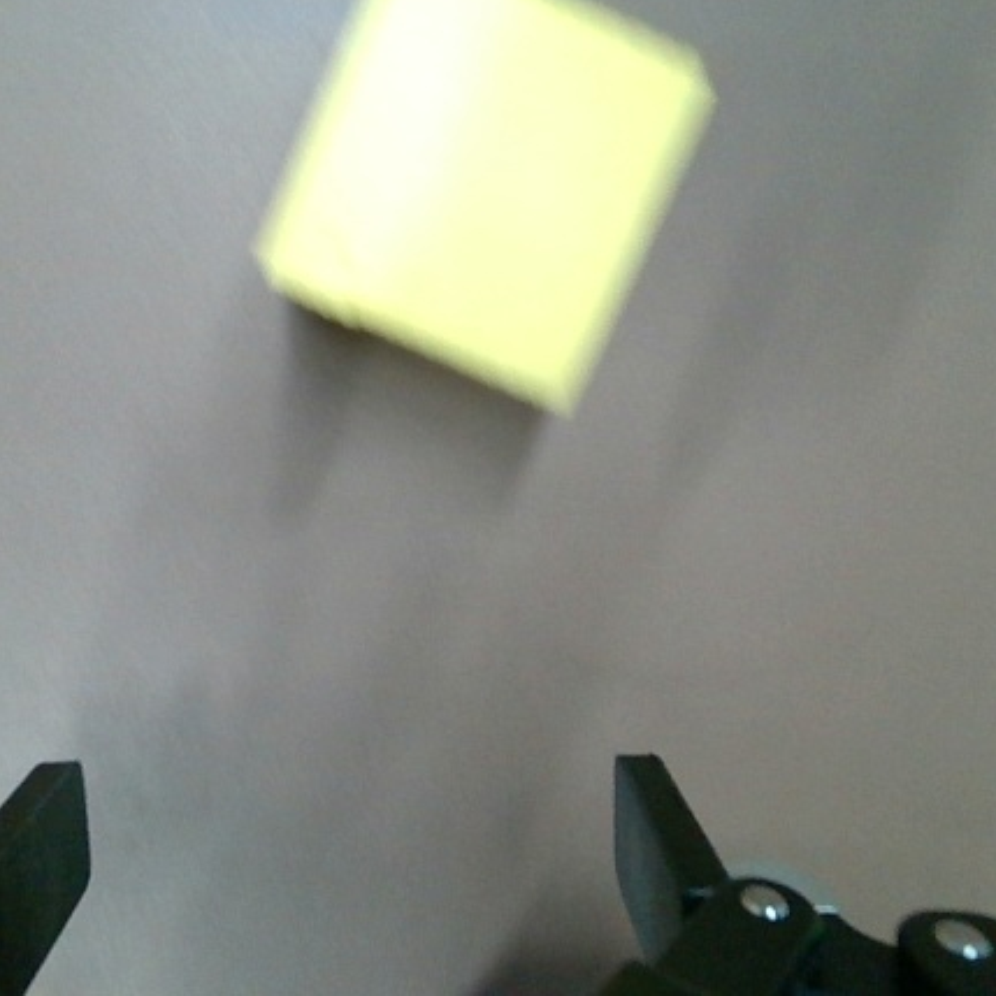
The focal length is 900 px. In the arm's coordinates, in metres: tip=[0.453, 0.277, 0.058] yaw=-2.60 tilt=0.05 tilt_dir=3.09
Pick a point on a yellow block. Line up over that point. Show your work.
Yellow block: at (502, 135)
Going straight down, the gripper lands at: (356, 642)
Offset right in the image: about 0.028 m
Offset up in the image: about 0.113 m
Image right, in the arm's axes = (cos(yaw), sin(yaw)) = (cos(-2.60), sin(-2.60)) = (-0.857, -0.516)
Image up, in the arm's axes = (-sin(yaw), cos(yaw)) = (0.516, -0.857)
Move = offset right * image right + offset up * image up = 0.028 * (-0.857, -0.516) + 0.113 * (0.516, -0.857) = (0.034, -0.111) m
New position = tip + move = (0.453, 0.277) + (0.034, -0.111) = (0.487, 0.166) m
Distance to move = sqrt(0.034^2 + (-0.111)^2) = 0.116 m
Lined up to begin with (within 0.02 m)? 0.116 >= 0.02, so no
